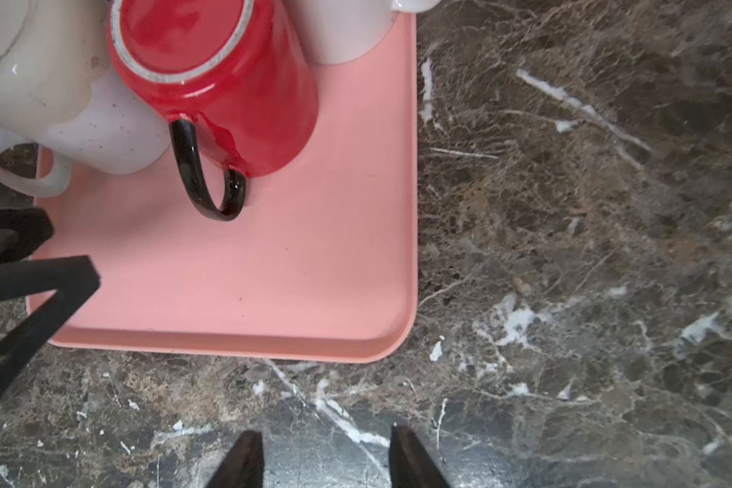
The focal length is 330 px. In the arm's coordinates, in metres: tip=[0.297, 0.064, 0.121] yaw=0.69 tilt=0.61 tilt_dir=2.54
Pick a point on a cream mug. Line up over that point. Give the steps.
Cream mug: pixel (345, 2)
Going straight down, the gripper lands at: (358, 367)
Gap right in the image ≈ 0.001 m
Gap up in the image ≈ 0.186 m
Image right, in the arm's axes = (cos(yaw), sin(yaw)) = (cos(0.69), sin(0.69)) = (0.771, 0.637)
Image up, in the arm's axes = (-sin(yaw), cos(yaw)) = (-0.637, 0.771)
Move = gap right * image right + gap up * image up = 0.001 * (0.771, 0.637) + 0.186 * (-0.637, 0.771) = (-0.118, 0.144) m
Target = tip + move = (0.297, 0.064) + (-0.118, 0.144) = (0.179, 0.208) m
Distance to move = sqrt((-0.118)^2 + 0.144^2) = 0.186 m
Lined up before the move (within 0.02 m)? 0.186 >= 0.02, so no
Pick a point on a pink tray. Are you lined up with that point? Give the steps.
Pink tray: pixel (292, 281)
Going straight down, the gripper lands at: (358, 367)
Gap right in the image ≈ -0.040 m
Gap up in the image ≈ 0.050 m
Image right, in the arm's axes = (cos(yaw), sin(yaw)) = (cos(0.69), sin(0.69)) = (0.771, 0.637)
Image up, in the arm's axes = (-sin(yaw), cos(yaw)) = (-0.637, 0.771)
Move = gap right * image right + gap up * image up = -0.040 * (0.771, 0.637) + 0.050 * (-0.637, 0.771) = (-0.063, 0.013) m
Target = tip + move = (0.297, 0.064) + (-0.063, 0.013) = (0.234, 0.077) m
Distance to move = sqrt((-0.063)^2 + 0.013^2) = 0.064 m
Lined up (within 0.02 m)? 0.064 >= 0.02, so no
